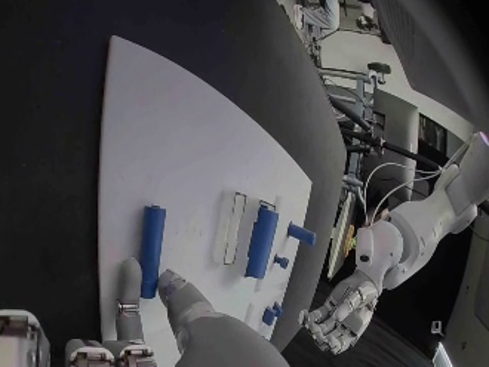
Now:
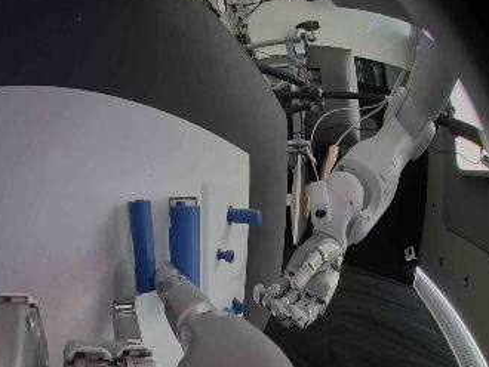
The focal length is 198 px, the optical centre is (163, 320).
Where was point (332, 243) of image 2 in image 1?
[371, 286]
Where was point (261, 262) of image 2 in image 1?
[301, 281]
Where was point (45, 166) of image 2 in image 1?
[188, 138]
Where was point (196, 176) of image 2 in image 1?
[274, 189]
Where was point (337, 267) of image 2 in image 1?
[371, 307]
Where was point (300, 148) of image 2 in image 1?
[352, 186]
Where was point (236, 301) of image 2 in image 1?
[276, 304]
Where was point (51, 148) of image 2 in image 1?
[194, 127]
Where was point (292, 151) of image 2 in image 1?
[344, 187]
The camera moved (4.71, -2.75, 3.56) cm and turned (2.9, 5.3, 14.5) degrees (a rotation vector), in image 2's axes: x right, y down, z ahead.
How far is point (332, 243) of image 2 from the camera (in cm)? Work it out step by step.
Match in image 1: (371, 286)
Lens distortion: too large to triangulate
Depth ≈ 25.5 cm
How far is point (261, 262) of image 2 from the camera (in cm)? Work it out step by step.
Match in image 1: (301, 281)
Lens distortion: too large to triangulate
Depth ≈ 41.8 cm
